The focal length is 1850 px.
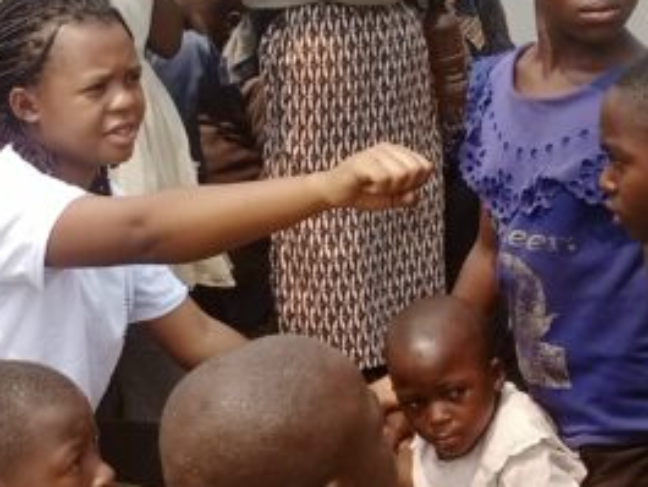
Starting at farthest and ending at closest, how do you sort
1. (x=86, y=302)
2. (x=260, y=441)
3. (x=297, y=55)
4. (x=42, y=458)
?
(x=297, y=55) → (x=86, y=302) → (x=42, y=458) → (x=260, y=441)

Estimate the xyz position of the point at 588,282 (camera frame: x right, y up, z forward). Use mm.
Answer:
(468, -69, 3343)

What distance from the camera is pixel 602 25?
10.8ft

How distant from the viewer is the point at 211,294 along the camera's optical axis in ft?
14.9

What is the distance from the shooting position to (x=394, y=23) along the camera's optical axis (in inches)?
162

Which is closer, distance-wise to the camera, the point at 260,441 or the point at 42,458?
the point at 260,441

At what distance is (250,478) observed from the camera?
7.03 feet

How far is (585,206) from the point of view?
10.8ft

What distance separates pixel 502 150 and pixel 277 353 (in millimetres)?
1311

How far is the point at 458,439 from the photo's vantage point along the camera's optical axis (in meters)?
3.33

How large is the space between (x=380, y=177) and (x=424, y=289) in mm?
1678

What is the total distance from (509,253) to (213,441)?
138 cm

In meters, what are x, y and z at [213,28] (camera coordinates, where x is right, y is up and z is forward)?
(-0.28, 0.54, 4.64)

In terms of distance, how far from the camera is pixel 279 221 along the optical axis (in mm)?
2658

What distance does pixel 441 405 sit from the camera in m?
3.30

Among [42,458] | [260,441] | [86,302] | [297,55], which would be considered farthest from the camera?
[297,55]

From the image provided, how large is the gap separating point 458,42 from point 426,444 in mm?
1234

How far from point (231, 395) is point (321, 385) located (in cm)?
11

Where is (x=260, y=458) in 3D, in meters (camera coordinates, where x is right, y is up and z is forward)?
(-0.07, -0.25, 2.14)

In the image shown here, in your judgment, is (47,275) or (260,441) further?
(47,275)

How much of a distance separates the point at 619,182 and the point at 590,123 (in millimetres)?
561

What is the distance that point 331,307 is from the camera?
4.11 meters

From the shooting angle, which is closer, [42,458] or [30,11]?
[42,458]
